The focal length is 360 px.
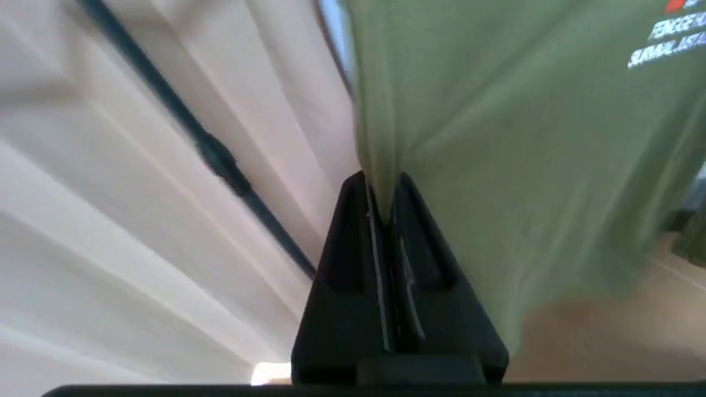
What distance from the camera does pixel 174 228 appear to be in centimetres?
68.9

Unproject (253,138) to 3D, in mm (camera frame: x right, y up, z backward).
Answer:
(-187, 118, -721)

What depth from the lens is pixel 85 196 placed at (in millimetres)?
546

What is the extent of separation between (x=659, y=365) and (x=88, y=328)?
1202mm

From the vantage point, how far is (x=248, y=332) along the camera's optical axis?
917 mm

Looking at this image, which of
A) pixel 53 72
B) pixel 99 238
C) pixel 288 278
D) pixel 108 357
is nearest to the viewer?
pixel 53 72

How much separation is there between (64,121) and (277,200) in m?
0.40

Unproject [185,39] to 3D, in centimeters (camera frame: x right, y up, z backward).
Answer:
(-25.4, 25.0, -57.2)

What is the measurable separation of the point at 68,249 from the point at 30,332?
0.499 ft

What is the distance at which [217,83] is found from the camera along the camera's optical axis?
631 millimetres

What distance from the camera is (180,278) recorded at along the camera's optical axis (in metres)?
0.72

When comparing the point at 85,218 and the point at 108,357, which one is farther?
the point at 108,357

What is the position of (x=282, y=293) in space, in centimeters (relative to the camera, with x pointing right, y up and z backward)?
(-17.5, -26.1, -98.5)

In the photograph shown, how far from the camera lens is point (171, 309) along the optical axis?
0.81 metres

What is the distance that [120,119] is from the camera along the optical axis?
0.58m

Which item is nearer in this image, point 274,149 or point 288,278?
point 274,149

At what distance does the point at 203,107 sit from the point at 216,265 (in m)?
0.35

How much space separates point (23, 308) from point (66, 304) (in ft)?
0.19

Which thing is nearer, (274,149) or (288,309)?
(274,149)

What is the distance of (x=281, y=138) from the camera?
0.73 meters

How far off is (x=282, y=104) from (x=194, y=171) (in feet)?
0.66

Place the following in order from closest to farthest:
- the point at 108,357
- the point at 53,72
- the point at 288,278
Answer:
the point at 53,72, the point at 108,357, the point at 288,278

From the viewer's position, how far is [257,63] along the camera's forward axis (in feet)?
2.03
